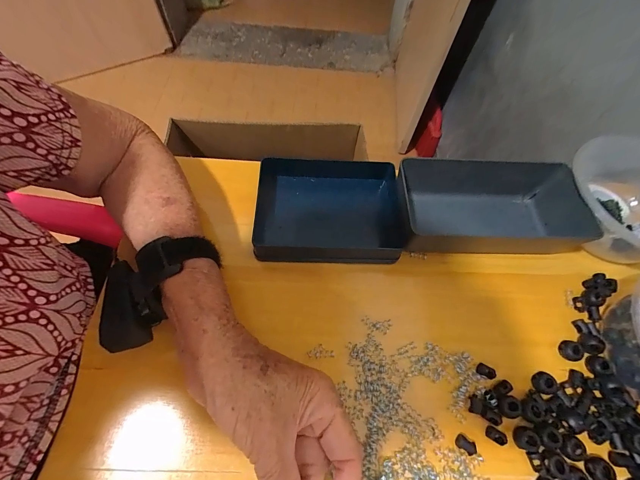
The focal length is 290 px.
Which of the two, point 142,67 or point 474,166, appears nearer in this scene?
point 474,166

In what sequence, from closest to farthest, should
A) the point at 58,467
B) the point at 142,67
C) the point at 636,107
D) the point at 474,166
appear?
the point at 58,467
the point at 474,166
the point at 636,107
the point at 142,67

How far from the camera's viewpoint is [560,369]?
0.865 feet

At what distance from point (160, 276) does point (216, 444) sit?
0.136m

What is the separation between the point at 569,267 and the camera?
31.2 cm

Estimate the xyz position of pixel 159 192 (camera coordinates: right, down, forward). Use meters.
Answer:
(-0.130, -0.038, 0.235)

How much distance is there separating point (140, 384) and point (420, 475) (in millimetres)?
232

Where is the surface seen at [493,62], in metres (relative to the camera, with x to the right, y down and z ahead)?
(0.478, -0.488, 0.798)

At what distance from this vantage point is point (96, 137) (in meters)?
0.232

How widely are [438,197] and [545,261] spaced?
0.130 m

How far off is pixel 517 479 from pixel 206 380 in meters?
0.248

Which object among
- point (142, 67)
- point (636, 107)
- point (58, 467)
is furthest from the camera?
point (142, 67)

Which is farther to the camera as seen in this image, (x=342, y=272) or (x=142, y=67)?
(x=142, y=67)

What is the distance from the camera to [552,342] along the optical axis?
0.274 meters

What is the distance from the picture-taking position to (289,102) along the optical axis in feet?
4.132

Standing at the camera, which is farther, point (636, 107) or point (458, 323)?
point (636, 107)

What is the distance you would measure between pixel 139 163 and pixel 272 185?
0.125 meters

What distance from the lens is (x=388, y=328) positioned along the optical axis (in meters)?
0.268

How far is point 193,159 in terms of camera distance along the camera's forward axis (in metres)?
0.339

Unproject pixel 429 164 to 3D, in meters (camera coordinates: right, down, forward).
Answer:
(0.113, -0.078, 0.301)

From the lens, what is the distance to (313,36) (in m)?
1.322

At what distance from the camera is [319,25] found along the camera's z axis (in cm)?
129.6

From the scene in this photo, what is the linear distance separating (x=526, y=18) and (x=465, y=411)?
822 millimetres
